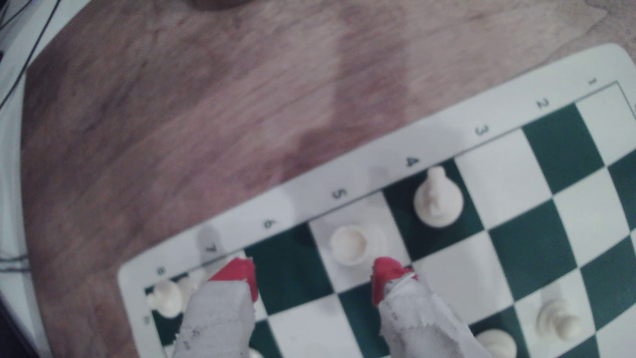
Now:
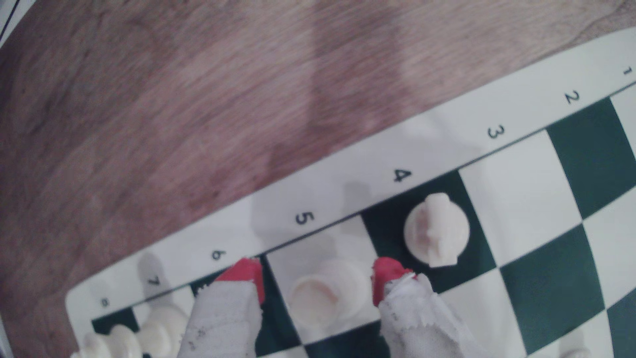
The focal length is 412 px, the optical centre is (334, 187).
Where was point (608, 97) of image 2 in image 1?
[574, 103]
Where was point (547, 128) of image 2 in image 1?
[522, 127]
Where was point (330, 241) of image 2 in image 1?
[359, 210]
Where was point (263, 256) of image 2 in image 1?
[306, 223]
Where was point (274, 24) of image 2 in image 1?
[314, 49]
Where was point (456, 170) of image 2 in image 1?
[452, 158]
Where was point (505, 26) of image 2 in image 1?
[491, 51]
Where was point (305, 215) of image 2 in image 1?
[340, 191]
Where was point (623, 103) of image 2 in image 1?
[587, 106]
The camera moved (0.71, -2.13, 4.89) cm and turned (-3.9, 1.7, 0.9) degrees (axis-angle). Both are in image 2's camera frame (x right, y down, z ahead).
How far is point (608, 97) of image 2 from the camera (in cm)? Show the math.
Same point in image 1: (574, 103)
Lens distortion: too large to triangulate
Depth by eye ≈ 12.6 cm
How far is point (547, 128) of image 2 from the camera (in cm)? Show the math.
Same point in image 1: (522, 127)
Lens distortion: too large to triangulate
Depth by eye ≈ 13.2 cm
